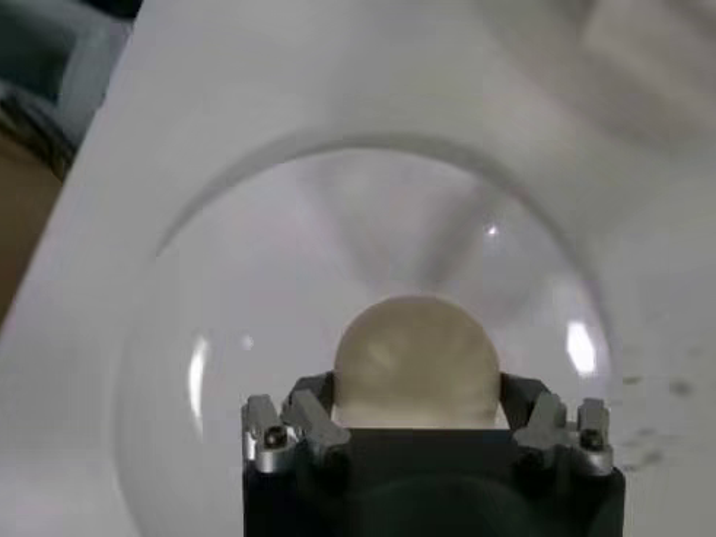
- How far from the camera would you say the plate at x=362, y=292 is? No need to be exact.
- The plate at x=362, y=292 sits about 0.32 m away.
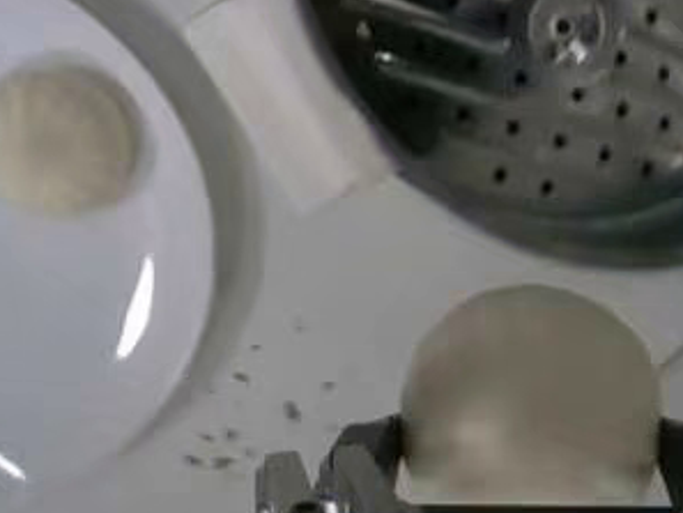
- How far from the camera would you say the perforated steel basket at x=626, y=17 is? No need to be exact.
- The perforated steel basket at x=626, y=17 sits about 0.34 m away.
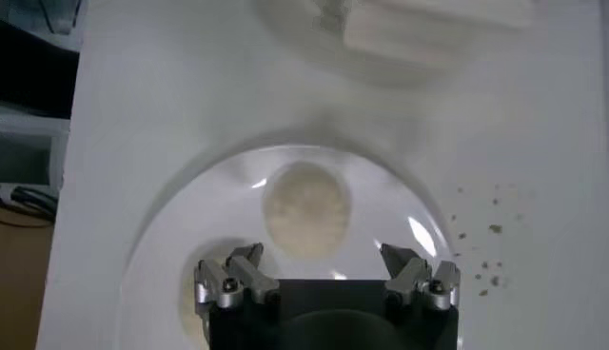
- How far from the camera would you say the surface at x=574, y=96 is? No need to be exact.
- The surface at x=574, y=96 sits about 0.38 m away.
